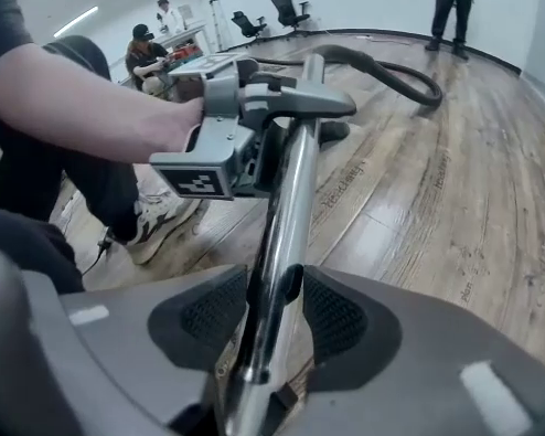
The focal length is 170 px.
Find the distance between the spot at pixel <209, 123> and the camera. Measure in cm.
Depth: 14.2 centimetres.
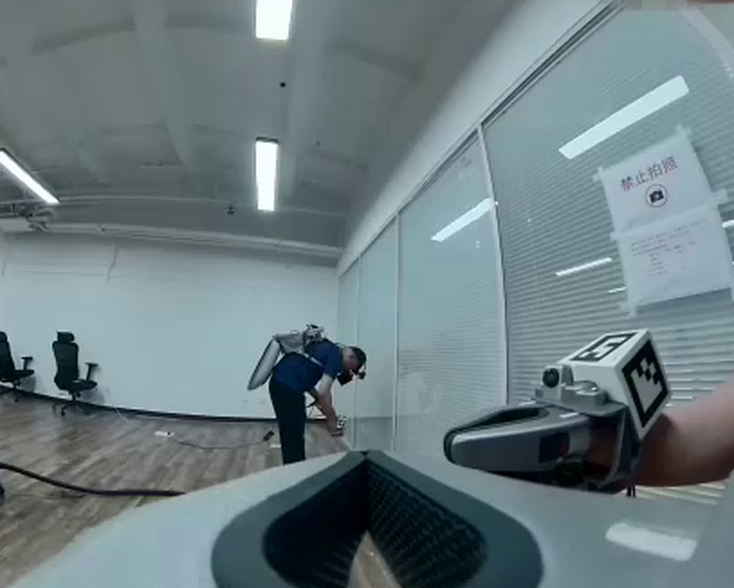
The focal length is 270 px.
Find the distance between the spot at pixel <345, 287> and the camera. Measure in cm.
Depth: 397.9 centimetres.
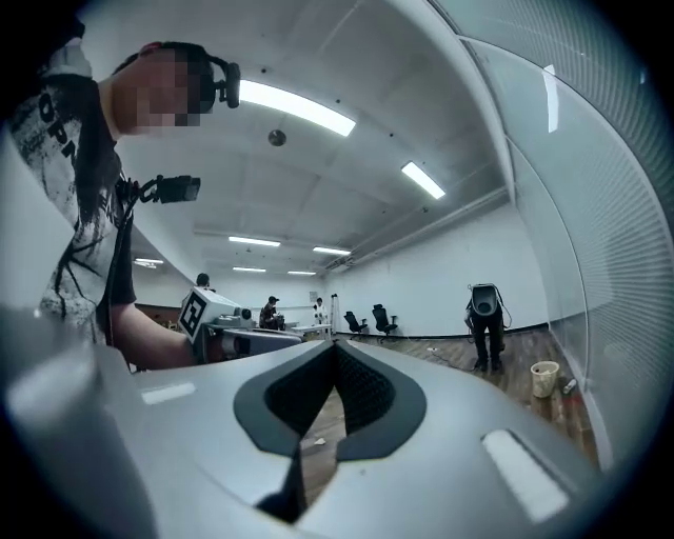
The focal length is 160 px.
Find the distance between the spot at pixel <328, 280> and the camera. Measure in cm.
Depth: 720.6 centimetres.
